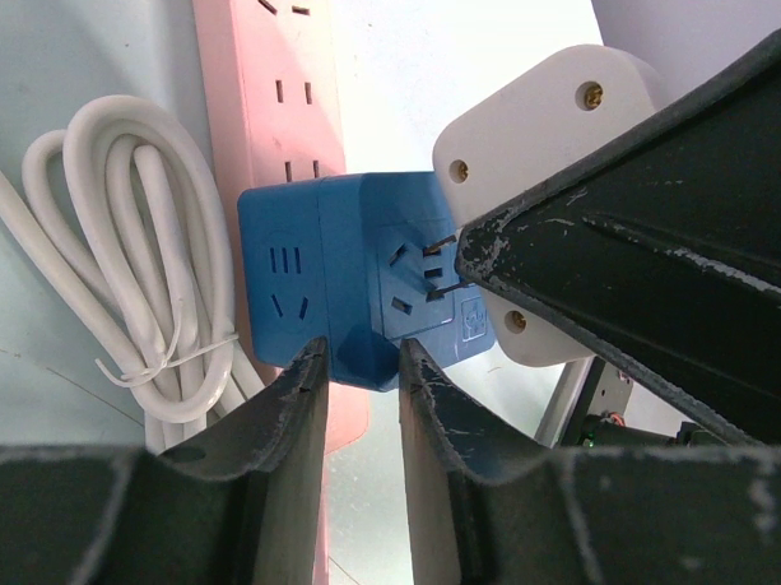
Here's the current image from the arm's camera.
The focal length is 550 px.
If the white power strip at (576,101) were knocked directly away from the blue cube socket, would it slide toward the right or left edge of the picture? Right
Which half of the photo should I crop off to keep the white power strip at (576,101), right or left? Left
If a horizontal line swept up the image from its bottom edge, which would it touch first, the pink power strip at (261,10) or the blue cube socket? The blue cube socket
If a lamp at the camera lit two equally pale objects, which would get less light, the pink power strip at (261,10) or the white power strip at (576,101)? The pink power strip
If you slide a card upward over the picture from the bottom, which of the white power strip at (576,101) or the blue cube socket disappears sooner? The blue cube socket
